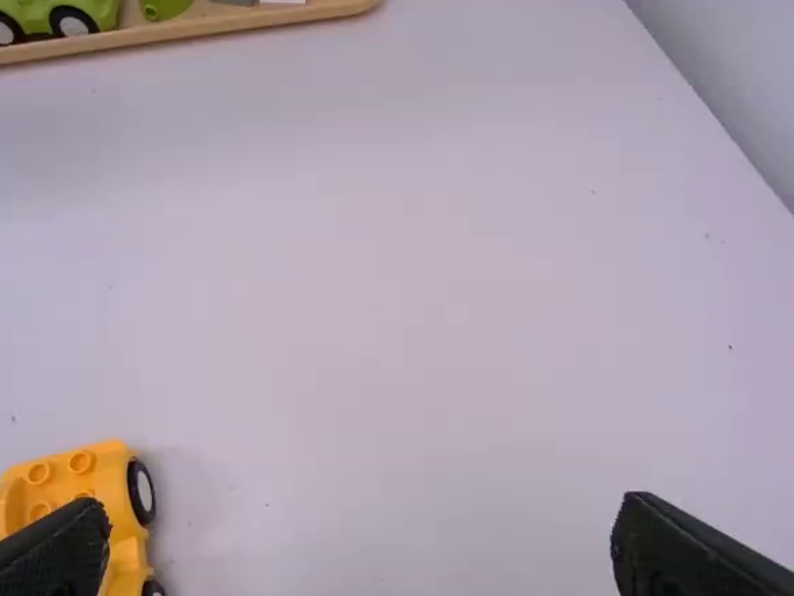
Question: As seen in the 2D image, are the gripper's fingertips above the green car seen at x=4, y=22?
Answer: no

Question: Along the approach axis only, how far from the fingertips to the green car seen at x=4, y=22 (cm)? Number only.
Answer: 32.1

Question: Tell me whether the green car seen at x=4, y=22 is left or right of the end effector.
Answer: left

